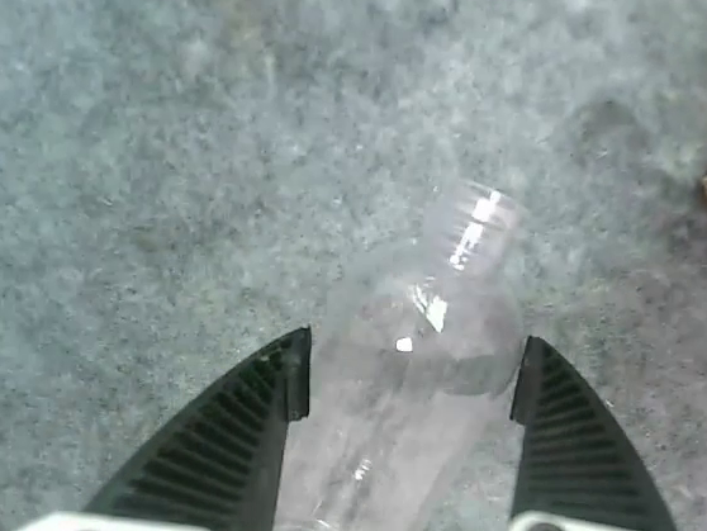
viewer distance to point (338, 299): 14 centimeters
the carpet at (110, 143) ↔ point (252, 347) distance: 6 centimeters
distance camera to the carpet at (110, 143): 13 centimeters
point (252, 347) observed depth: 15 centimeters
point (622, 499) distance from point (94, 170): 12 centimeters
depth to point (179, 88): 13 centimeters
